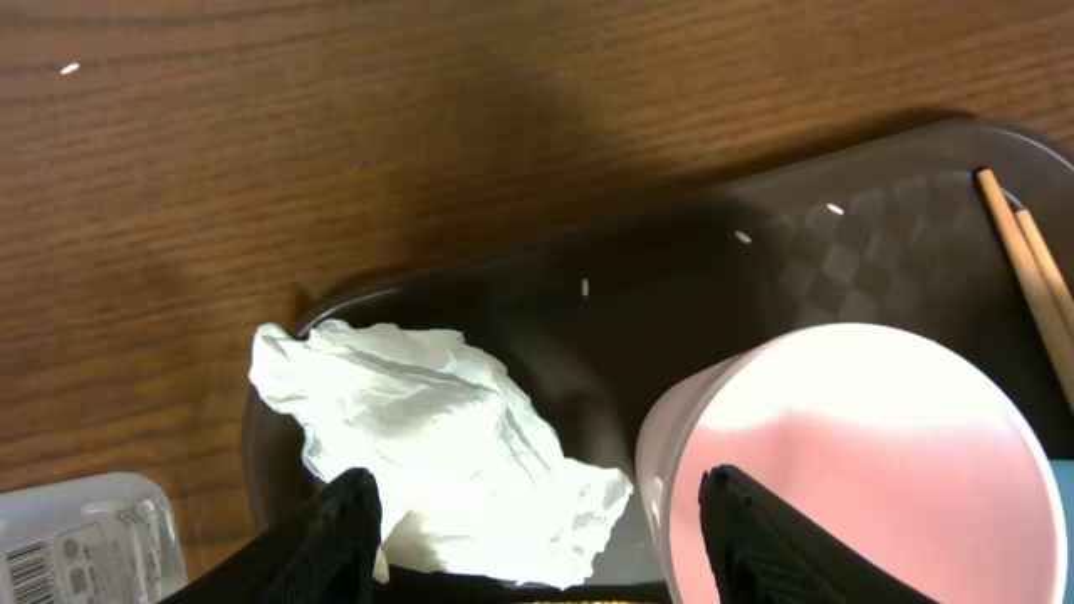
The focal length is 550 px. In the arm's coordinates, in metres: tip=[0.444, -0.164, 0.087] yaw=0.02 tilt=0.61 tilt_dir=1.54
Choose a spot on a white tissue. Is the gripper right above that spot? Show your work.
White tissue: pixel (411, 410)
Going straight down, the gripper lands at: (529, 454)
Error right in the picture ≈ -0.035 m
Error up in the picture ≈ 0.012 m
Picture right, in the arm's axes = (cos(yaw), sin(yaw)) = (cos(0.02), sin(0.02)) = (1.000, 0.020)
Picture up, in the arm's axes = (-sin(yaw), cos(yaw)) = (-0.020, 1.000)
Move = error right * picture right + error up * picture up = -0.035 * (1.000, 0.020) + 0.012 * (-0.020, 1.000) = (-0.035, 0.011) m
Goal = tip + move = (0.444, -0.164) + (-0.035, 0.011) = (0.409, -0.153) m
Distance to move = sqrt((-0.035)^2 + 0.011^2) = 0.037 m
Lined up (within 0.02 m)? 0.037 >= 0.02, so no
